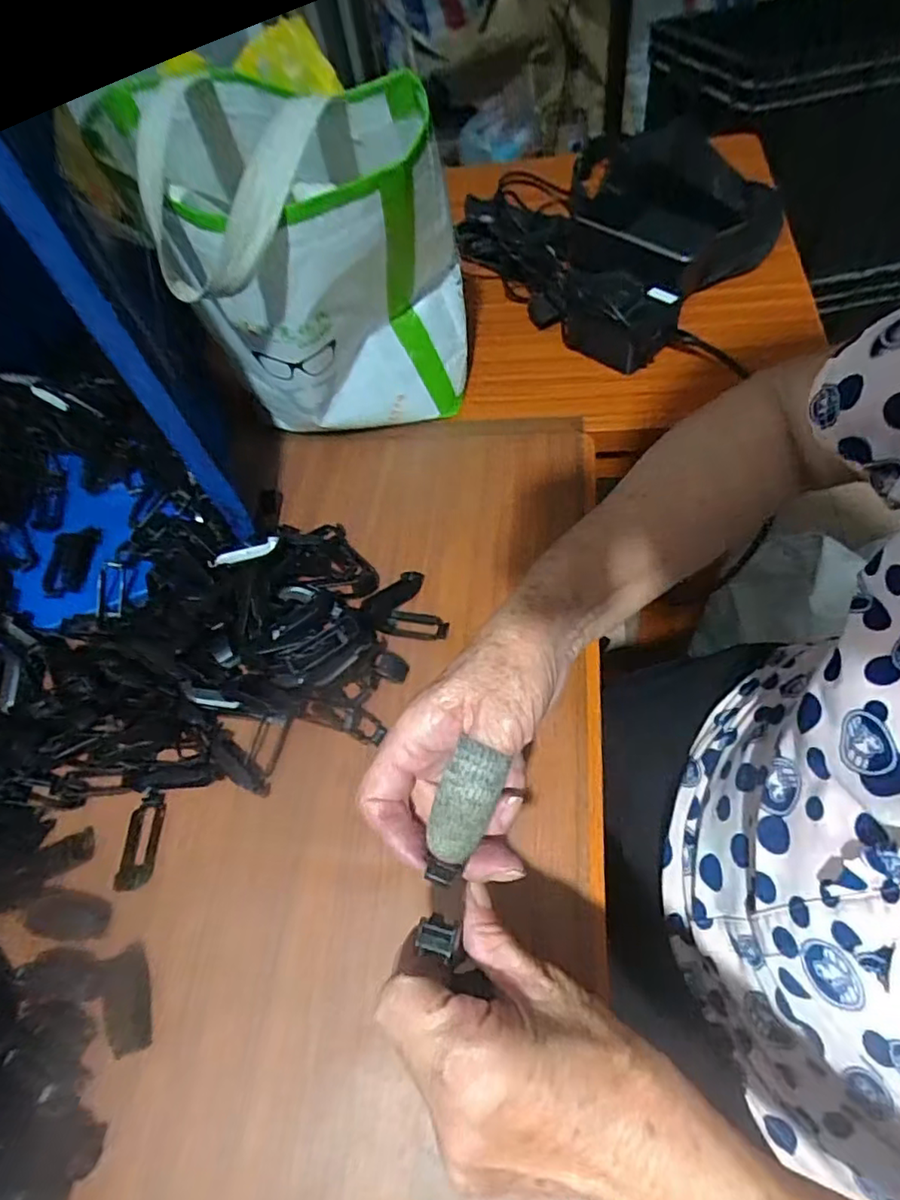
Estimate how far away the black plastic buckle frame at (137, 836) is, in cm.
38.6
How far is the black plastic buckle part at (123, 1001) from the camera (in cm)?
34.0
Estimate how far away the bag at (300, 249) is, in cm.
43.9
